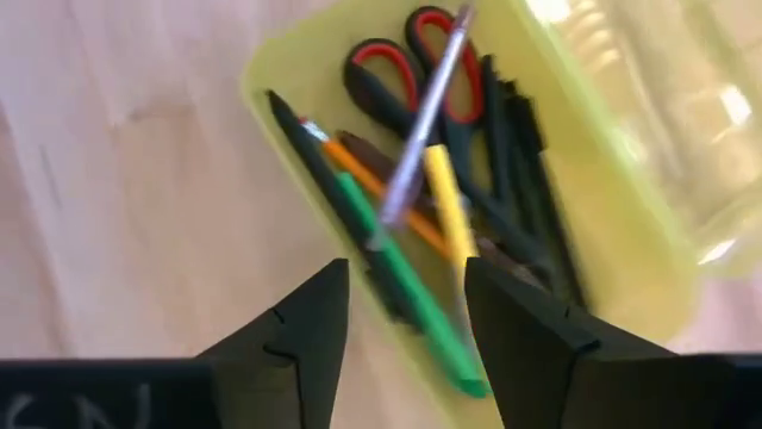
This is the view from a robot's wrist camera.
What is the depth gap between the gripper fingertips and the green pen at pixel (461, 365), along the approach direction only in centimeters?
5.8 cm
Hey, is the hand aimed at the green pen at pixel (461, 365) to within about 5 cm?
nope
